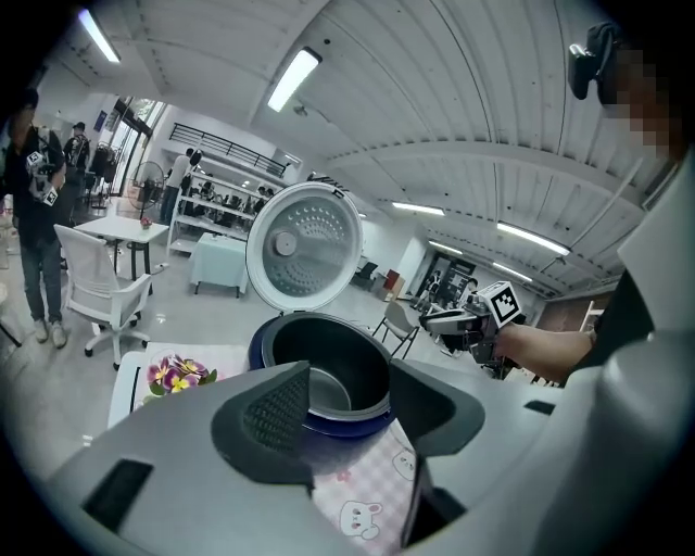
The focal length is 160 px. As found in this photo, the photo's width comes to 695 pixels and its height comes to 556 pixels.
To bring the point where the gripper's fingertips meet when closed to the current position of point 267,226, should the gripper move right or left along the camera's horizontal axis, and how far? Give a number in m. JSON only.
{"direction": "left", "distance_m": 0.134}

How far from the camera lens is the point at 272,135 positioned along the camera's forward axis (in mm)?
2511

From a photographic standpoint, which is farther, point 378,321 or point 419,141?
point 378,321

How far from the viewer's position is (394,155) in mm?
2056

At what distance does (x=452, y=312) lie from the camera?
0.33 m

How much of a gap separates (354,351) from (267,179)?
3.62m

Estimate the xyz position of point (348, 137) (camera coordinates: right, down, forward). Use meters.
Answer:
(0.032, -2.313, 2.128)

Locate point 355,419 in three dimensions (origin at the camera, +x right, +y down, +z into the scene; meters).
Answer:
(0.011, 0.161, 0.159)

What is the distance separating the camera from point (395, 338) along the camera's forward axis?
282.4cm

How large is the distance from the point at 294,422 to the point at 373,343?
0.980ft

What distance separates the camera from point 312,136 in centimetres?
252.9

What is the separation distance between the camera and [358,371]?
348mm

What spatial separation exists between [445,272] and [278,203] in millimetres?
5312

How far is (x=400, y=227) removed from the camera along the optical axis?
180.40 inches

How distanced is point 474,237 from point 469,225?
43.64 inches

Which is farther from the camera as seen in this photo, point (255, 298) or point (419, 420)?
point (255, 298)

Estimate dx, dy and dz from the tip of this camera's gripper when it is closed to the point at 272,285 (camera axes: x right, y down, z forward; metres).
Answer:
(-0.148, -0.048, 0.186)

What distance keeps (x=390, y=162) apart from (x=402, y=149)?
63.9 cm

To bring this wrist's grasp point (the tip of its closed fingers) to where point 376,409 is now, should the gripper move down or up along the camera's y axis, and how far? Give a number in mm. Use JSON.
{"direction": "down", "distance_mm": 113}

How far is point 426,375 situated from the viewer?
68mm

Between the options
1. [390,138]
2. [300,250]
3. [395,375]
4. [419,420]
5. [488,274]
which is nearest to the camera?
[419,420]

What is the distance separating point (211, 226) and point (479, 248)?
6582 millimetres

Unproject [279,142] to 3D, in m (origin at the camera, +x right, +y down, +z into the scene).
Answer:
(-1.371, -2.888, 2.669)

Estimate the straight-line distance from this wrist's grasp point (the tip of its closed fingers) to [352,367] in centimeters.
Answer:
29.0

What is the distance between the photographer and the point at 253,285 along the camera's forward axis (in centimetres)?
25.7

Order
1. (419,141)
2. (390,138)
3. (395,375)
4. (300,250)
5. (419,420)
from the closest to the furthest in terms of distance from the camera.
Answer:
1. (419,420)
2. (395,375)
3. (300,250)
4. (419,141)
5. (390,138)
